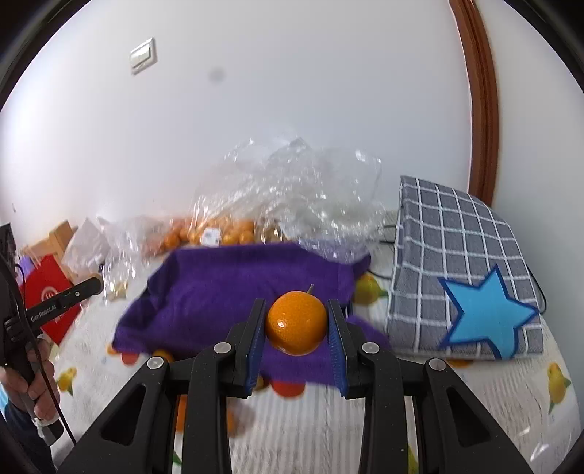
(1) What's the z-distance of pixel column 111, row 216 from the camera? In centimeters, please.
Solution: 58.8
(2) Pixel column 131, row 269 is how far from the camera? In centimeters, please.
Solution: 39.5
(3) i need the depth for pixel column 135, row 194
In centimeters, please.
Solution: 53.8
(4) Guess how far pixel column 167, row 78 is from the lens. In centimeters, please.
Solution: 35.7
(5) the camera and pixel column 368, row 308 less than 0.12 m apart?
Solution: No.
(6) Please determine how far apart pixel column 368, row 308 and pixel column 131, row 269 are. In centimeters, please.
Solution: 47.2
